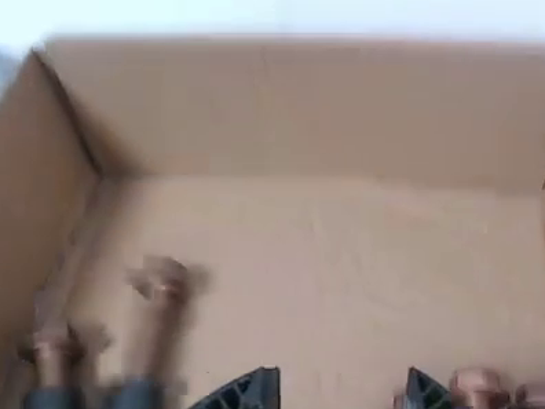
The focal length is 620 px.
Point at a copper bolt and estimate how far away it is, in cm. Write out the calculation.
Position in the image: (476, 387)
Opposite edges: (453, 373), (502, 407)
Size in pixels = sqrt((502 - 453)^2 + (407 - 373)^2) = 60 px
Physical size: about 1.8 cm
Depth = focal length * physical size / size in pixels = 620 * 1.8 / 60 = 18.6 cm
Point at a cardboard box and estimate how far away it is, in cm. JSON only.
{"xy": [388, 208], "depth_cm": 24.9}
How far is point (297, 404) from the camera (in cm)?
20.5
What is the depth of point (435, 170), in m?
0.25
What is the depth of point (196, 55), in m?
0.22
